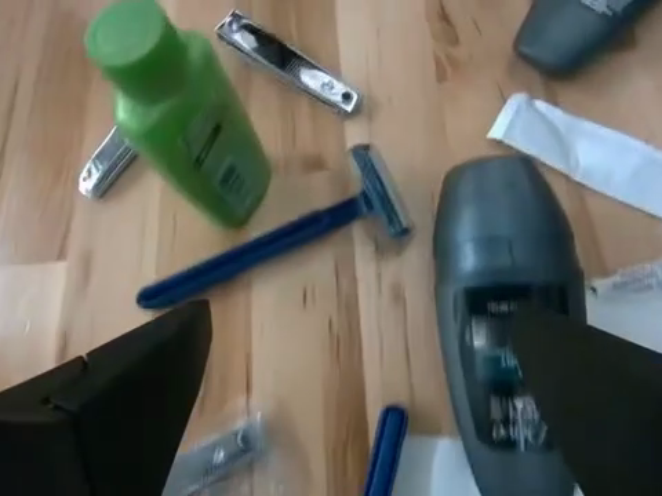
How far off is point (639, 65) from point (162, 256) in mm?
226

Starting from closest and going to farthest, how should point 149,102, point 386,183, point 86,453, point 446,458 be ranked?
point 86,453 < point 149,102 < point 446,458 < point 386,183

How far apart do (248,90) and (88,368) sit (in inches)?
7.03

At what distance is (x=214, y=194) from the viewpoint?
16.9cm

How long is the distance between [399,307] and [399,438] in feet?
0.16

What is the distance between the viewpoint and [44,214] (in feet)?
0.70

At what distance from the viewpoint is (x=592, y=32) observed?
0.18 metres

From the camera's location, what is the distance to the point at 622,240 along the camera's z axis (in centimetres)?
17.4

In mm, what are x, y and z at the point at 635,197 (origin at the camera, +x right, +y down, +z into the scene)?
(120, -20, 177)

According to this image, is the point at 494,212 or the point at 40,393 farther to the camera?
the point at 494,212

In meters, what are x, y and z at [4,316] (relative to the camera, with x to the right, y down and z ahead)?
(-0.148, 0.031, 0.198)

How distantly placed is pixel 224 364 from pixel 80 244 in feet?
0.30

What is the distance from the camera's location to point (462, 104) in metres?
0.20

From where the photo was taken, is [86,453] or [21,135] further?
[21,135]

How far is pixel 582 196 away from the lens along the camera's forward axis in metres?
0.18

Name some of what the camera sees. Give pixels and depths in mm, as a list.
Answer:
- blue razor (279, 241): 186 mm

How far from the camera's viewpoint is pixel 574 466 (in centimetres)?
8.6

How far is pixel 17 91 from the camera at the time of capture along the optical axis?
240 mm
